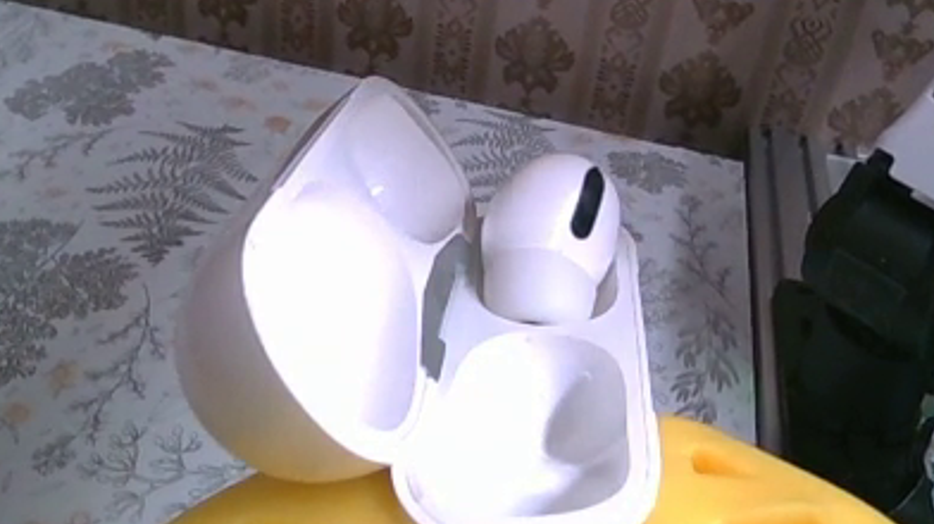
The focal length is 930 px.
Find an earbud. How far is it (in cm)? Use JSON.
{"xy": [553, 220], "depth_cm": 9.8}
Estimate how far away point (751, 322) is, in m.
0.565
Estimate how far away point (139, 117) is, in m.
0.662
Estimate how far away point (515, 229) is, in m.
0.098
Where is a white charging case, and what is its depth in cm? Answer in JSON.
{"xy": [341, 351], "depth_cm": 7.1}
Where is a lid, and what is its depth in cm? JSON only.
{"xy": [299, 332], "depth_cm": 6.8}
